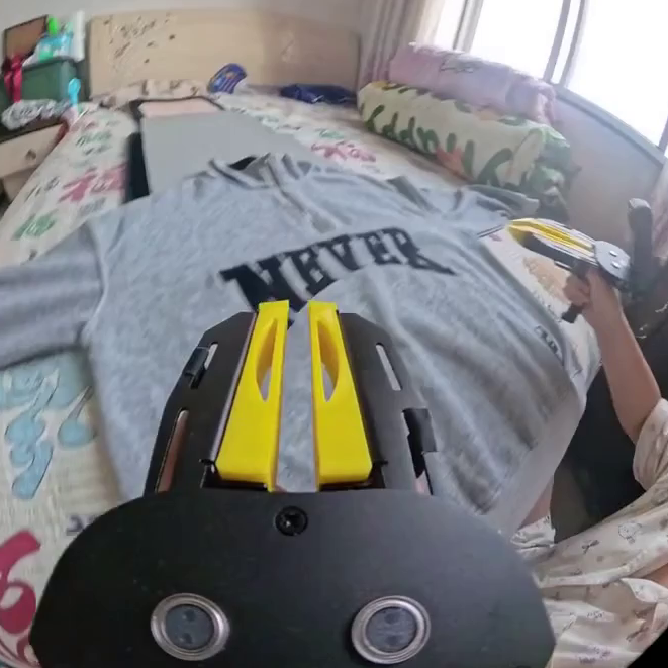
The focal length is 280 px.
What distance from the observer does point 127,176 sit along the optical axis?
0.635m

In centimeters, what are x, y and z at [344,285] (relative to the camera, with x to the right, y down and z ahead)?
(1.8, -8.4, 49.3)

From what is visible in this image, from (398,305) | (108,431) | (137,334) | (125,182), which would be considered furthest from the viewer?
(125,182)

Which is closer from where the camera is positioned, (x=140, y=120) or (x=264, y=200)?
(x=264, y=200)

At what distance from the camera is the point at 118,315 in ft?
1.145

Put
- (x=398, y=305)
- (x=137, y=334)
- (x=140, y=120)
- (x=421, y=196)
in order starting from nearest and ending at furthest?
(x=137, y=334) → (x=398, y=305) → (x=421, y=196) → (x=140, y=120)

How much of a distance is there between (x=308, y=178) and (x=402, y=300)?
1.617 feet

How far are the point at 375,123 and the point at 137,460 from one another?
2078 millimetres

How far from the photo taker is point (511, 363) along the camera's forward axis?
474 mm

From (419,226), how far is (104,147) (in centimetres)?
134.9

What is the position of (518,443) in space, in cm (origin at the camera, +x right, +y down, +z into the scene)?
(28.7, 17.4, 37.6)

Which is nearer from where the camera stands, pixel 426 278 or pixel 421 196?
pixel 426 278

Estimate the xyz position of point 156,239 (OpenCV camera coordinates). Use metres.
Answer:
(-0.348, -0.180, 0.463)

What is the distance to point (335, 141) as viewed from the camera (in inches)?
45.48

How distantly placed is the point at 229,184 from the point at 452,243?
1.969ft

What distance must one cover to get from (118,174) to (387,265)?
0.888 m

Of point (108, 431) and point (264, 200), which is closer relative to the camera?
point (108, 431)

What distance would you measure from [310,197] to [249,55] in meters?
2.739

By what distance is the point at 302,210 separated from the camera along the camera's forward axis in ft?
2.036

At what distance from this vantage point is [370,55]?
6.700ft

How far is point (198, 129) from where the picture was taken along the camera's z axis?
98.2cm

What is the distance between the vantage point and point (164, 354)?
0.339 meters

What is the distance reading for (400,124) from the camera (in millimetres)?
1403
